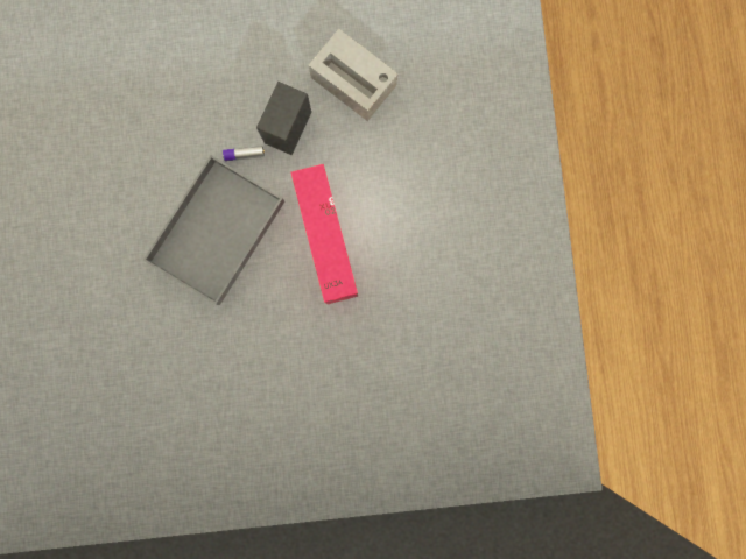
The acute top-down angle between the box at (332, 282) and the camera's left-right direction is 75 deg.
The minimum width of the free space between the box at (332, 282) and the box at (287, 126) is 0.04 meters.
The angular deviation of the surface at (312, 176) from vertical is 90 deg.
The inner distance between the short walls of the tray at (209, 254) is 0.15 meters.
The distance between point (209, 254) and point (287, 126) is 0.19 meters.
